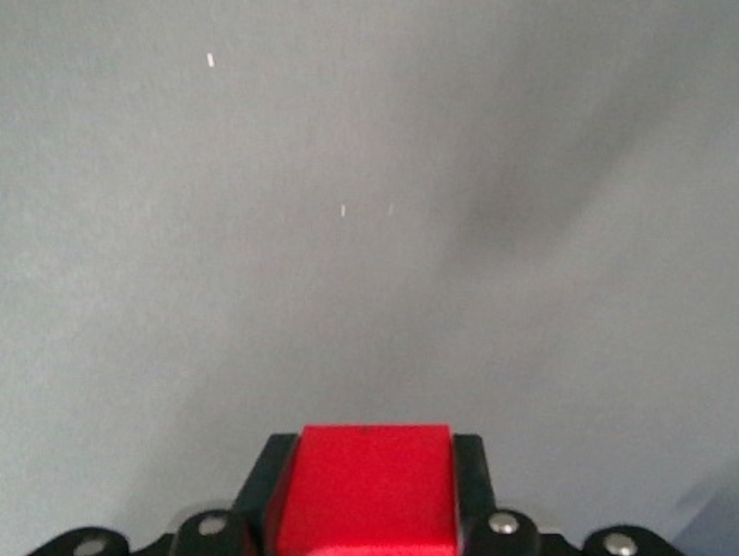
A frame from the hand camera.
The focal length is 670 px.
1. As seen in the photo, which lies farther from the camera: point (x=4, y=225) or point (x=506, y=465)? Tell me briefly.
Given point (x=4, y=225) and point (x=506, y=465), the farther one from the lens is point (x=506, y=465).
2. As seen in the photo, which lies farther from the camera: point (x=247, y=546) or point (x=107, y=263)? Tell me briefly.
Given point (x=247, y=546) and point (x=107, y=263), the farther one from the lens is point (x=107, y=263).
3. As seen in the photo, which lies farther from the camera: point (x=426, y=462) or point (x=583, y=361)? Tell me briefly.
Given point (x=426, y=462) and point (x=583, y=361), the farther one from the lens is point (x=583, y=361).
